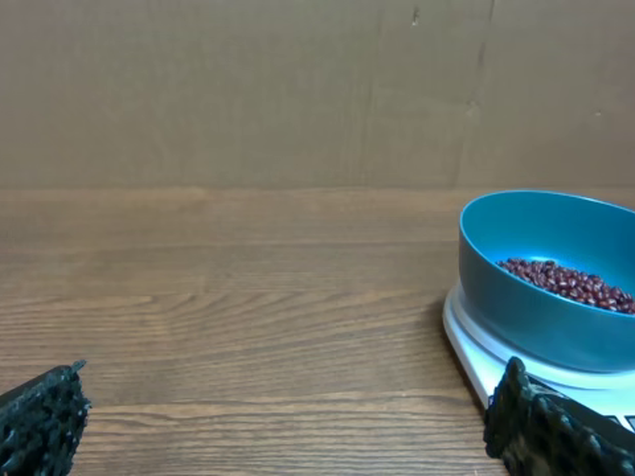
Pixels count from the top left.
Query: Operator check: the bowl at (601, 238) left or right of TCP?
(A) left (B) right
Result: B
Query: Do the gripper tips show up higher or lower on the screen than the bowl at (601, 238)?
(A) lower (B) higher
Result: A
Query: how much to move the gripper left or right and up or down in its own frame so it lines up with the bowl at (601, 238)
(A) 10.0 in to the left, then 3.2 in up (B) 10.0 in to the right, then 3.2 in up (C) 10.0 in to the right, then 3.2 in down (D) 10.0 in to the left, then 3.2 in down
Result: C
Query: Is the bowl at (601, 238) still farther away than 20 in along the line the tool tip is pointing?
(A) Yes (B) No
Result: B
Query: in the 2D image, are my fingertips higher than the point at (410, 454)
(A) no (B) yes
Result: B
